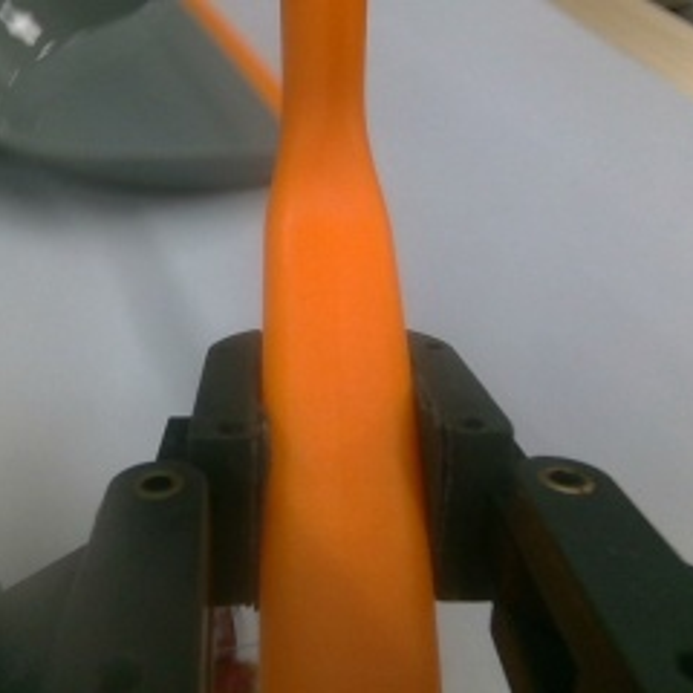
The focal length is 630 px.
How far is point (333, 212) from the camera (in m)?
0.085
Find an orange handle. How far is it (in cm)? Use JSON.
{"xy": [345, 599], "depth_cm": 7.2}
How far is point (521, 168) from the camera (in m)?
0.270
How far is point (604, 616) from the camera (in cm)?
5.0
